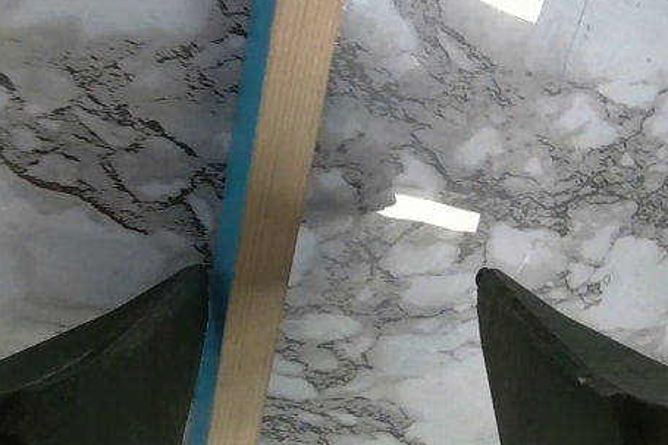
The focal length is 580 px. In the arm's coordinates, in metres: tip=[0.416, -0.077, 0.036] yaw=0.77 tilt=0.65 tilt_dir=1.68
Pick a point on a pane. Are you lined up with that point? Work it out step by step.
Pane: pixel (549, 116)
Where the gripper would land if it went straight down: (315, 251)
Offset right in the picture ≈ 0.079 m
Offset up in the picture ≈ 0.032 m
Picture right, in the arm's axes = (cos(yaw), sin(yaw)) = (cos(0.77), sin(0.77)) = (0.718, 0.696)
Picture up, in the arm's axes = (-sin(yaw), cos(yaw)) = (-0.696, 0.718)
Move = offset right × picture right + offset up × picture up = 0.079 × (0.718, 0.696) + 0.032 × (-0.696, 0.718) = (0.034, 0.078) m
Target = tip + move = (0.416, -0.077) + (0.034, 0.078) = (0.450, 0.001) m
Distance to move = √(0.034² + 0.078²) = 0.085 m
Lined up (within 0.02 m)? 0.085 ≥ 0.02, so no
